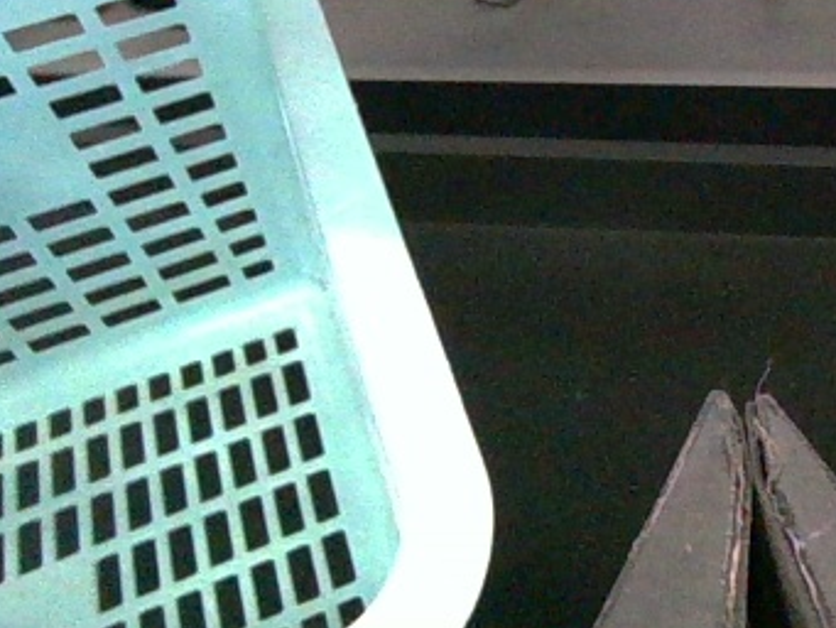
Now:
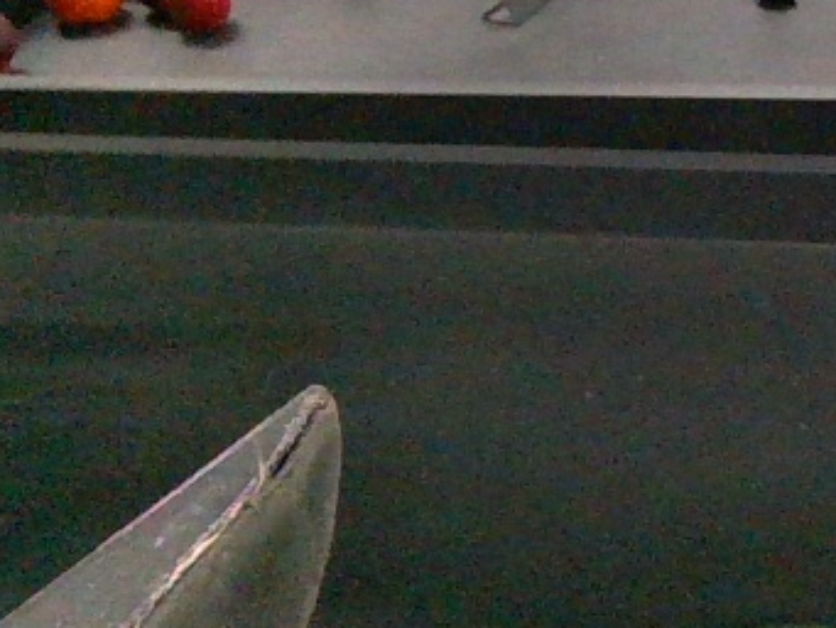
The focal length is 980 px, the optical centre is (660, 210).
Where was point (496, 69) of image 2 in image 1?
[488, 53]
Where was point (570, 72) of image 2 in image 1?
[564, 56]
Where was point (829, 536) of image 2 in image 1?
hidden
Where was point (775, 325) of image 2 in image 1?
[774, 323]
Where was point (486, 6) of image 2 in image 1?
out of view
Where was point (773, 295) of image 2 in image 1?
[772, 292]
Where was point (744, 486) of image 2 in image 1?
hidden
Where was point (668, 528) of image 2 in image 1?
hidden
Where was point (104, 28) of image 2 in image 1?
hidden
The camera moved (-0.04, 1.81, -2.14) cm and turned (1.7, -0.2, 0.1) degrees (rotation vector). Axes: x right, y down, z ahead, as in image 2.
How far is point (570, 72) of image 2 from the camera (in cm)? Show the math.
In image 1: (564, 56)
Lens distortion: small
Corrected for the turn = (564, 56) rotated by (-1.7, 0.2, -0.1) degrees = (568, 86)
Parallax in y = 86 - 72 = 14 px
Pixels from centre = 86 - 210 = -124 px
Depth = (focal length * move down - pixels from centre * move ahead) / parallax = (980 * 1.81 - (-124) * (-2.14)) / 14 = (1773.8 - 265.36) / 14 = 1508.44 / 14 = 107.7 cm
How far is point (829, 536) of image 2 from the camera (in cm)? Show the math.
In image 1: hidden, so can't triangulate
Depth: about 57.6 cm
